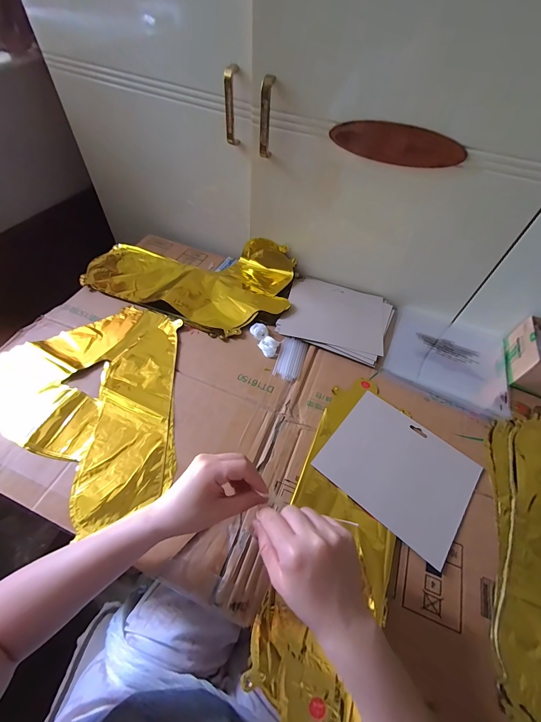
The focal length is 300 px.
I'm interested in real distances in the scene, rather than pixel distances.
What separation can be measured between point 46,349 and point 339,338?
1.684 feet

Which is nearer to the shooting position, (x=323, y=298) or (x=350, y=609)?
(x=350, y=609)

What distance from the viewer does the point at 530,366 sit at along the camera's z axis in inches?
19.80

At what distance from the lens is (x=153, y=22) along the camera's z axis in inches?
37.02

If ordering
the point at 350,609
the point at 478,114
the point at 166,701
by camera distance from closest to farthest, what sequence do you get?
the point at 350,609 → the point at 166,701 → the point at 478,114

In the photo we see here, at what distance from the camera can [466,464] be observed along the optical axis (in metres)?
0.445

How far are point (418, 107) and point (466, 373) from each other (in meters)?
0.543

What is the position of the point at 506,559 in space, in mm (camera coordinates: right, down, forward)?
(294, 248, 378)

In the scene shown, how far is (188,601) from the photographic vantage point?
43.2 cm

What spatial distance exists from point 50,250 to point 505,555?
1217mm

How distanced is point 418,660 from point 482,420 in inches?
13.31

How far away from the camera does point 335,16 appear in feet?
2.562

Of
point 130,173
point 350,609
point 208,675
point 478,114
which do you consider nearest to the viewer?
point 350,609

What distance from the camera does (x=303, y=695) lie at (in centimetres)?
30.2

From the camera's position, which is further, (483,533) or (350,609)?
(483,533)

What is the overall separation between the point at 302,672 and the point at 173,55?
5.109ft

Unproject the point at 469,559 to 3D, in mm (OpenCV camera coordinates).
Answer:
(247, 247, 377)

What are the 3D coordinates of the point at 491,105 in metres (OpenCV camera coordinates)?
(0.412, -0.477, 0.565)

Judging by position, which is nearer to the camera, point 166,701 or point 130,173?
point 166,701

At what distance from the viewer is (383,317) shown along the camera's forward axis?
60.7 cm

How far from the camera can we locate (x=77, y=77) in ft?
2.202

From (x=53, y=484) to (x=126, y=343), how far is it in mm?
236

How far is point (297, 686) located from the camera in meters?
0.306
